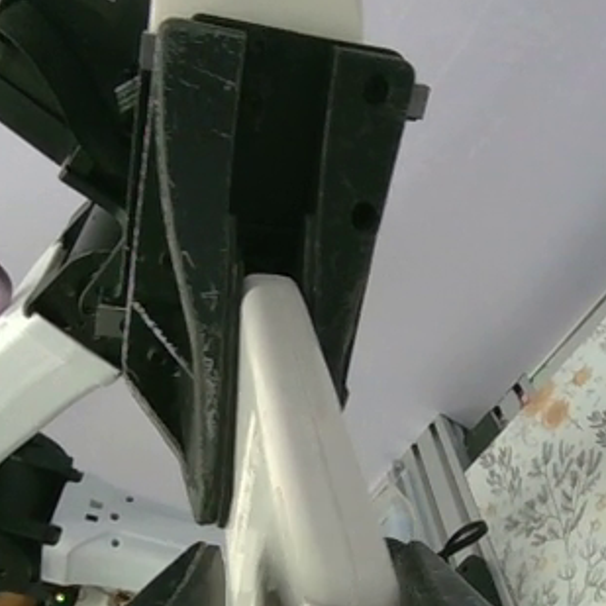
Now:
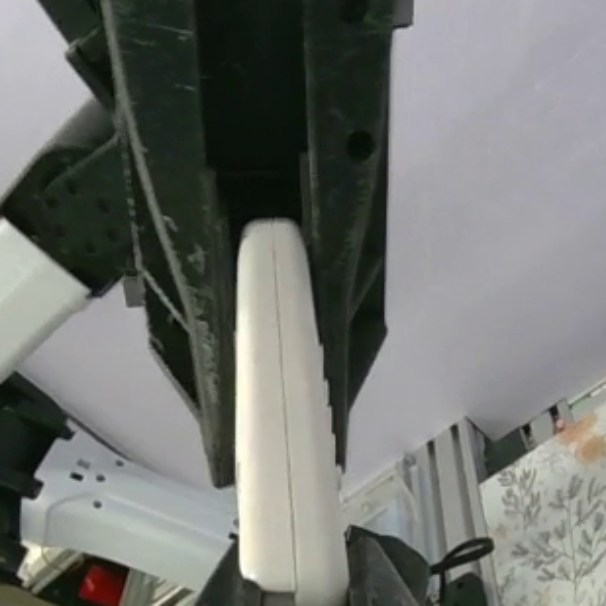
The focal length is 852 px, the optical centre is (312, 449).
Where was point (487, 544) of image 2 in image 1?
[481, 525]
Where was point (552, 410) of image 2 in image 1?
[515, 388]
